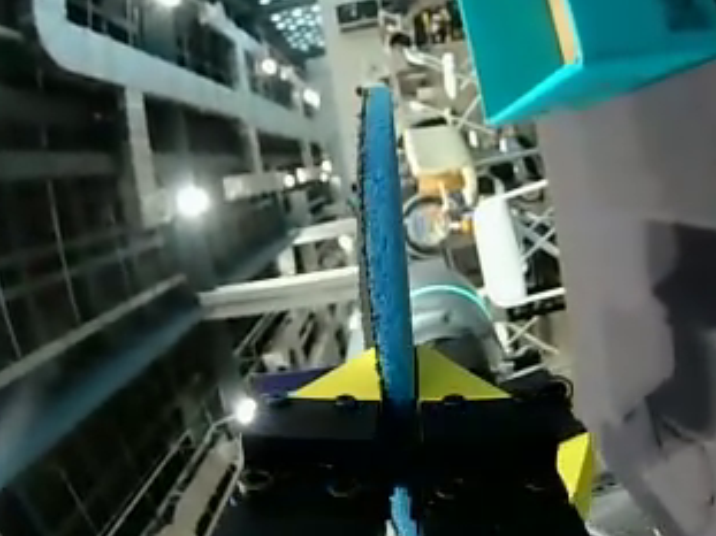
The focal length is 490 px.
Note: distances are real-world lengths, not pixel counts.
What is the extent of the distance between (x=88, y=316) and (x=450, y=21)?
5.21 metres

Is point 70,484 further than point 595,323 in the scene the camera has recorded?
Yes

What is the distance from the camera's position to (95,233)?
17.690ft

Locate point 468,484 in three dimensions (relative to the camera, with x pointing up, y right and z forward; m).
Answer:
(-0.039, 0.018, 0.079)

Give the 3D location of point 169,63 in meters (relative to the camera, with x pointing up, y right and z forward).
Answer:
(2.862, -2.848, 6.283)

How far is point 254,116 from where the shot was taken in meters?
7.15

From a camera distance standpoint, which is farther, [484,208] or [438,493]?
[484,208]

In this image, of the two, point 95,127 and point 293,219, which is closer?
point 95,127

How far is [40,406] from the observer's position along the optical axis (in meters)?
4.19

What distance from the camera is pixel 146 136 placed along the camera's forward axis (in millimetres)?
6088

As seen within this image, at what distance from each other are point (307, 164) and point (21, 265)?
4547 mm

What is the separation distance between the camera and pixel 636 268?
550 mm

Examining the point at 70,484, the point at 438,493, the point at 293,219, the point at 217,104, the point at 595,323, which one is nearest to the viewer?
the point at 438,493

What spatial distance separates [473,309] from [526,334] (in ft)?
12.44

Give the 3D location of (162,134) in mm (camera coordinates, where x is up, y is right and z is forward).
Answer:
(1825, -2895, 6494)

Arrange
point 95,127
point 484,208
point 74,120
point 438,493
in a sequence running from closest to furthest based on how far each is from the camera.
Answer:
point 438,493 → point 484,208 → point 74,120 → point 95,127

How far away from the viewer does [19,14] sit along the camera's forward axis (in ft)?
12.87

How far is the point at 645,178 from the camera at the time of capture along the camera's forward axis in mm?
475

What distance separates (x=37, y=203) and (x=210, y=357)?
11.261 feet

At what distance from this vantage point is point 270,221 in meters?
7.62

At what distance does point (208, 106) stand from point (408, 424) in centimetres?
756.2

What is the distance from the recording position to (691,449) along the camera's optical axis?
0.46 m

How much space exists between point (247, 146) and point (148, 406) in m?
4.19
